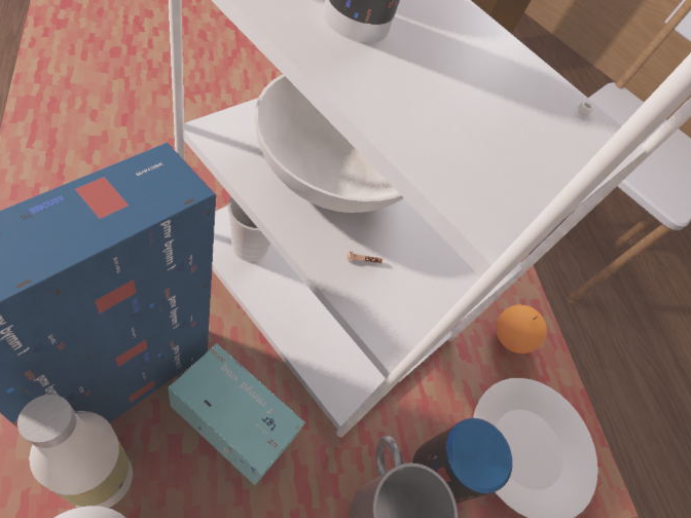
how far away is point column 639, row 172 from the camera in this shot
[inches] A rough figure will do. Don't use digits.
fifty-three inches
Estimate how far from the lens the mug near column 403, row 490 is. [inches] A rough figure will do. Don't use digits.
twenty-three inches
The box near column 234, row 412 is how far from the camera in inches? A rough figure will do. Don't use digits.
twenty inches
